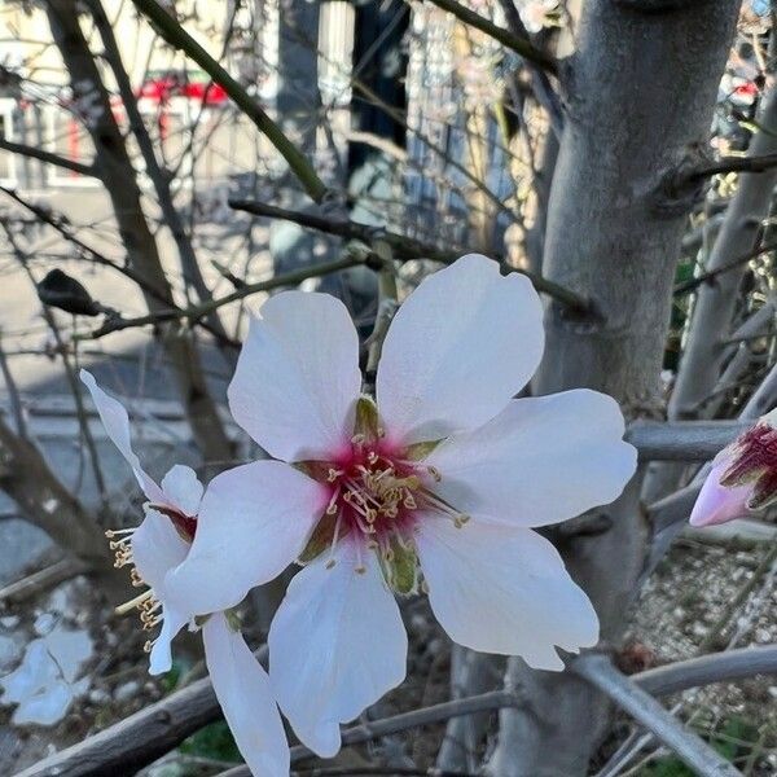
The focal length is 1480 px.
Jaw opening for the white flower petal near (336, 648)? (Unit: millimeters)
My estimate is 13 mm.
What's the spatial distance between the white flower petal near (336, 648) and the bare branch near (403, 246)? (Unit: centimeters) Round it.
Around 5 cm, point to point.
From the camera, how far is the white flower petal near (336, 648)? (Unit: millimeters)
Roughly 142 mm.
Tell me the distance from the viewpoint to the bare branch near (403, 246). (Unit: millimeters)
Looks like 176 mm.
